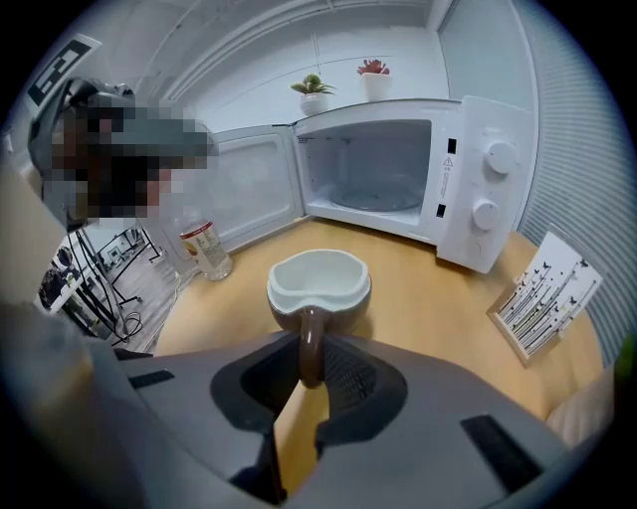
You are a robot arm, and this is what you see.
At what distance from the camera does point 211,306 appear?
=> 9in
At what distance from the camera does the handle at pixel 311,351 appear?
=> 4in
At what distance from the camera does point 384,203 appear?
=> 14in
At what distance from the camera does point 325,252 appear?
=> 6in
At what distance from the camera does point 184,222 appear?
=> 9in
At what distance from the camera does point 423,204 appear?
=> 9in
